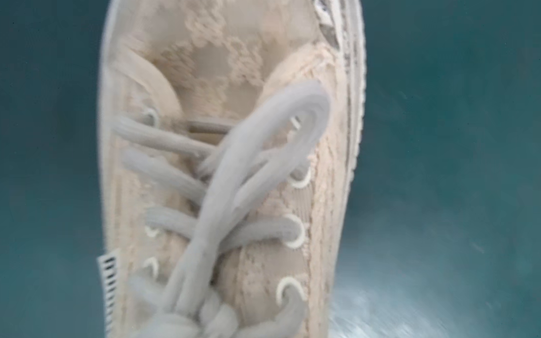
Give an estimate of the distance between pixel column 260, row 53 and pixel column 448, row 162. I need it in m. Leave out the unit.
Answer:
0.105
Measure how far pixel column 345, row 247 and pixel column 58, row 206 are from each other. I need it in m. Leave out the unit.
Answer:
0.137
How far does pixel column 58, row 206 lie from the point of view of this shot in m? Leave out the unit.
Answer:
0.166
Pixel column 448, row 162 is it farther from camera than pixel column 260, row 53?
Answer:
Yes
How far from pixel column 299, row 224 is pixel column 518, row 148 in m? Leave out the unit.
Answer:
0.136
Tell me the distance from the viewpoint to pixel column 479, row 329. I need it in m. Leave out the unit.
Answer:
0.154
